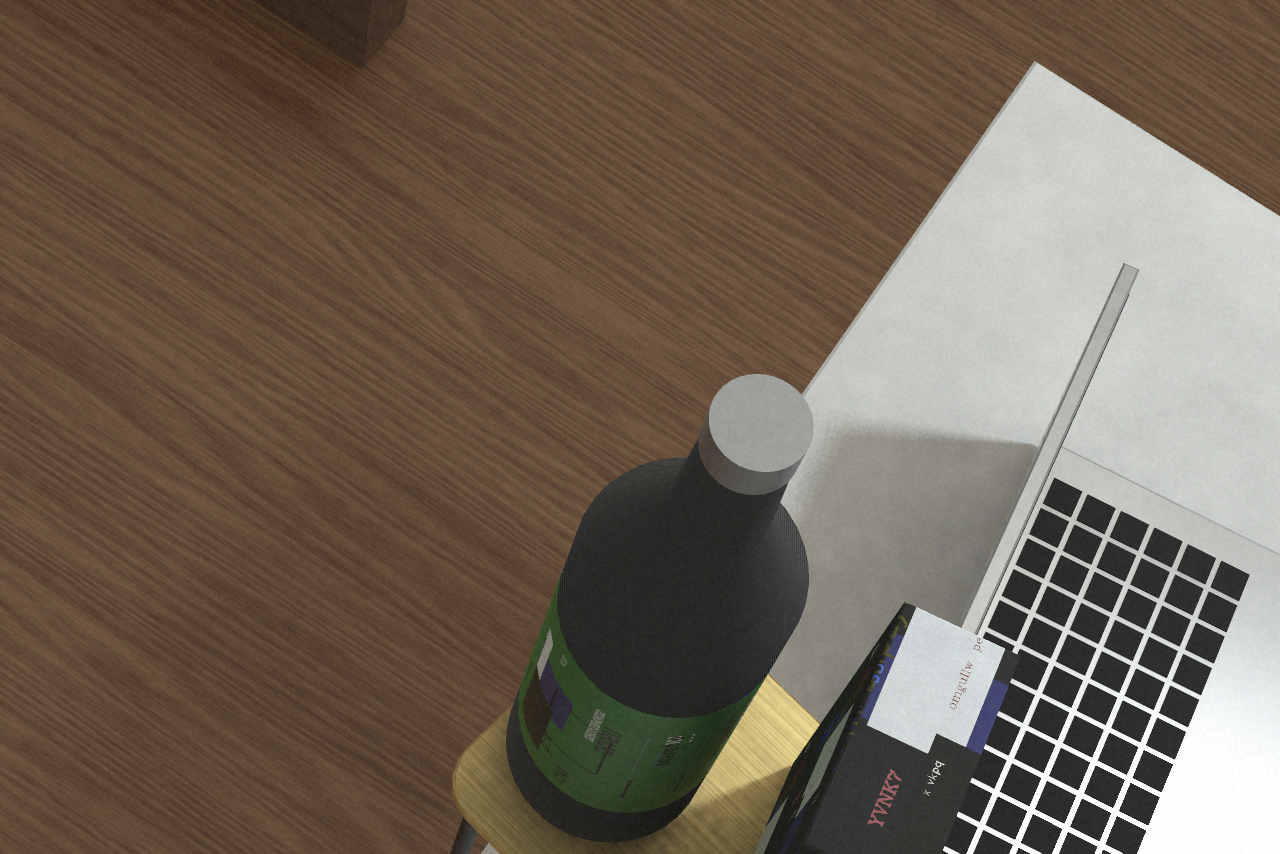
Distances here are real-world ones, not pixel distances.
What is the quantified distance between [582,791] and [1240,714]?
53.5 centimetres

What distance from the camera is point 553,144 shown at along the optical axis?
102.79 inches

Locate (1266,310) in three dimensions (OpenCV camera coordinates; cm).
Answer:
(33.8, -6.3, 155.6)

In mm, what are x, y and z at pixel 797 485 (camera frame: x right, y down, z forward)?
(80, 30, 1471)

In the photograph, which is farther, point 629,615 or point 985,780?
point 985,780

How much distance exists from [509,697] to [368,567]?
0.532 ft

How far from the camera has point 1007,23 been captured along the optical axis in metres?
2.74

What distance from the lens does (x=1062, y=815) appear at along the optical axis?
1408mm

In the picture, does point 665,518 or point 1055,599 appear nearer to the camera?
point 665,518

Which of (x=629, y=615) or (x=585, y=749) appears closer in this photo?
(x=629, y=615)

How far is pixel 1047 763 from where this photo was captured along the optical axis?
55.81 inches

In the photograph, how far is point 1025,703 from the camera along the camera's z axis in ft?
4.69

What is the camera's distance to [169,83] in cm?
257.5

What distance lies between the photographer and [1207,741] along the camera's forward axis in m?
1.44

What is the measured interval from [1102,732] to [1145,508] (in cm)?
12.6

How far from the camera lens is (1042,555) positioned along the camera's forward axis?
4.798 ft

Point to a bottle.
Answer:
(665,622)

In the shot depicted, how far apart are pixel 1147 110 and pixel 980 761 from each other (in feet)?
4.68
